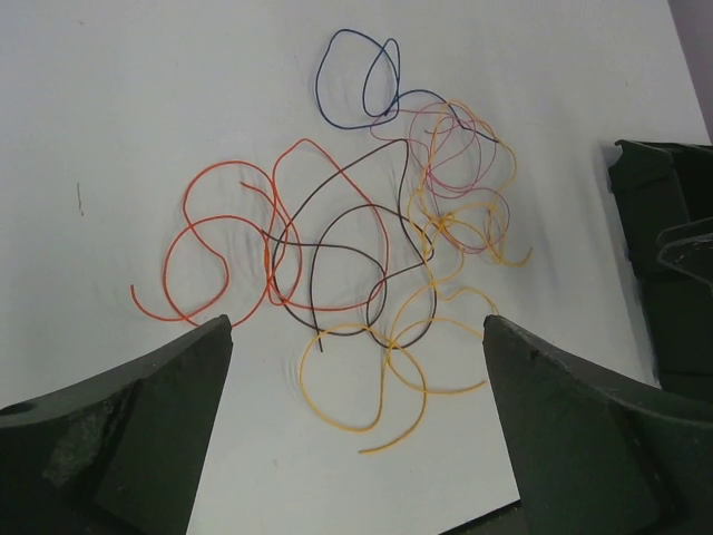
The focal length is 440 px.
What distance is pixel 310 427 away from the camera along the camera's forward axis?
346 mm

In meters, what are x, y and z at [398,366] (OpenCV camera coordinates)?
(0.034, 0.084, 0.387)

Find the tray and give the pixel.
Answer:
[657,223]

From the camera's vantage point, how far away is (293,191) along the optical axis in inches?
14.96

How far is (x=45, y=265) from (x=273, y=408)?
189mm

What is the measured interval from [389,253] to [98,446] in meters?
0.343

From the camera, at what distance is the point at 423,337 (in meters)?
0.403

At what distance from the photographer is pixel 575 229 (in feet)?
1.685

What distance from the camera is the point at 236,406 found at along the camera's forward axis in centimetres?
32.6

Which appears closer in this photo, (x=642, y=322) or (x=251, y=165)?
(x=251, y=165)

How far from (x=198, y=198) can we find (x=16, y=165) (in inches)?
4.76

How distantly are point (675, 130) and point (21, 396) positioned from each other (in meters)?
0.834

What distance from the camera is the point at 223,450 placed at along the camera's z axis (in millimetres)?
316

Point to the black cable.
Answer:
(315, 243)

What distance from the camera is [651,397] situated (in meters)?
0.077

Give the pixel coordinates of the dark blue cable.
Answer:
[334,56]

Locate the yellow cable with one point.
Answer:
[357, 426]

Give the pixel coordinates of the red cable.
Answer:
(189, 229)

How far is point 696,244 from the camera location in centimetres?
28.0

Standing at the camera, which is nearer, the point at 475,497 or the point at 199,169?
the point at 199,169

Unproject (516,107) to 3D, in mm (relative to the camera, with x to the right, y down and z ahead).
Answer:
(185, -194, 514)

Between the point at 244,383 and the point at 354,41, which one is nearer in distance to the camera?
the point at 244,383
